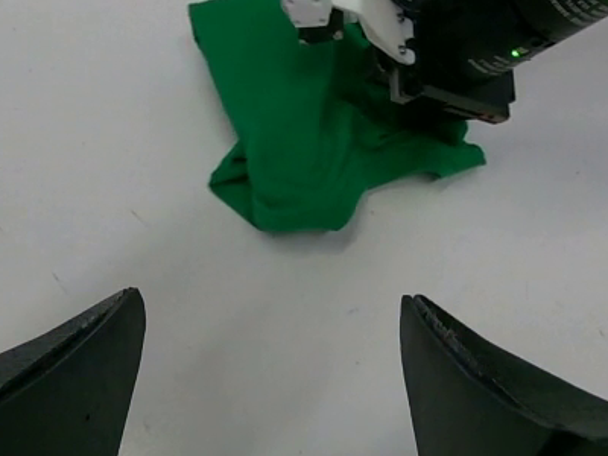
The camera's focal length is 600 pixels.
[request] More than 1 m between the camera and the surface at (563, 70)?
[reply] nope
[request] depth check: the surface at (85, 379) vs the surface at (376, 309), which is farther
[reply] the surface at (376, 309)
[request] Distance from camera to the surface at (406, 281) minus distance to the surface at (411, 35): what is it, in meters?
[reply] roughly 0.064 m
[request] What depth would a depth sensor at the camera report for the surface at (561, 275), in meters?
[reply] roughly 0.430 m
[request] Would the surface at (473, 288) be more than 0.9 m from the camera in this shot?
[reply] nope
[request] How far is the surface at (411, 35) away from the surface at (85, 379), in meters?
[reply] roughly 0.285 m
